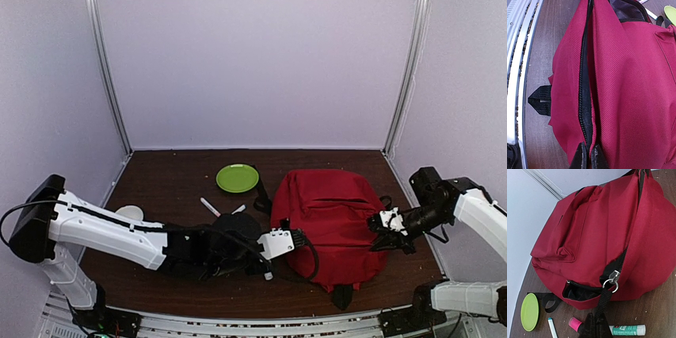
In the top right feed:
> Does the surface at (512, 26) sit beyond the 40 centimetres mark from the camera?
no
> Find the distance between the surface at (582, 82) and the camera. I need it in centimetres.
9 centimetres
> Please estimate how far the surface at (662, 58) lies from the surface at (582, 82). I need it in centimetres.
13 centimetres
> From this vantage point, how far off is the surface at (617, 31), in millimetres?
103 millimetres
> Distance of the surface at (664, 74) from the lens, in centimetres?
14 centimetres
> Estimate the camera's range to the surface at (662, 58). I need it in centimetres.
15 centimetres
